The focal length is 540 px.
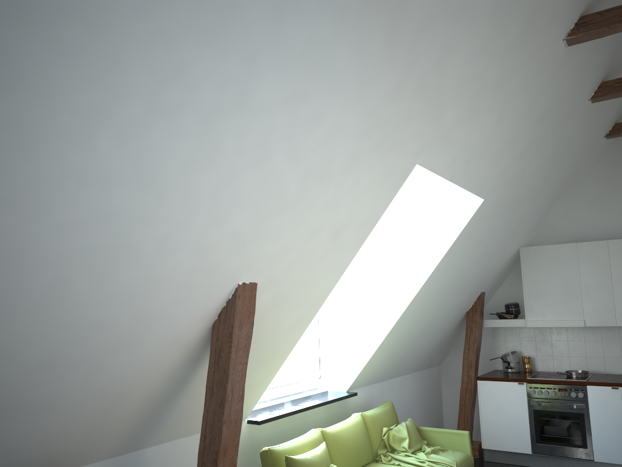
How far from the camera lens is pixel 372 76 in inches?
98.8

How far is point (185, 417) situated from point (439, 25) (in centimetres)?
259

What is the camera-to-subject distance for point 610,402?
210 inches

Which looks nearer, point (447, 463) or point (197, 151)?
point (197, 151)

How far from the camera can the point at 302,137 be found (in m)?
2.42

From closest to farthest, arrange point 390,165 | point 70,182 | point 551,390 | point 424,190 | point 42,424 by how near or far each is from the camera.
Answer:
point 70,182, point 42,424, point 390,165, point 424,190, point 551,390

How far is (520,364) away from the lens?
6527 mm

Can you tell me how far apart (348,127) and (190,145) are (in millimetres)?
894

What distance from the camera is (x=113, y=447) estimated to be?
2.88 meters

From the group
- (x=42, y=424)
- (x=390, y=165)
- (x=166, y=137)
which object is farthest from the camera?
(x=390, y=165)

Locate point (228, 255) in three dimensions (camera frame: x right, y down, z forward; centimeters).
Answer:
(-40, 11, 257)

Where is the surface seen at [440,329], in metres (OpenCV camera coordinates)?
(1.45, 1.07, 6.01)

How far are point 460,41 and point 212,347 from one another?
2.06m

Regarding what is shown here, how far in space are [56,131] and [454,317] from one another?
5.23 metres

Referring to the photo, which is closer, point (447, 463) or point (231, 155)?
point (231, 155)

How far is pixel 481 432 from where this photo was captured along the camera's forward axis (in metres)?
5.98

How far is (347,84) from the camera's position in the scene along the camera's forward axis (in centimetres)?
242

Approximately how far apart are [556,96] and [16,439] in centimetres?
421

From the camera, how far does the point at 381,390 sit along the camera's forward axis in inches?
222

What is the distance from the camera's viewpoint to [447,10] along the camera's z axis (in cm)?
260

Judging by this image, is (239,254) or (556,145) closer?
(239,254)

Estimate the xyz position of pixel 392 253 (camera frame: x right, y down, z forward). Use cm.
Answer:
(75, 19, 491)

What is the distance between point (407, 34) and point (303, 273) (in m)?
1.43
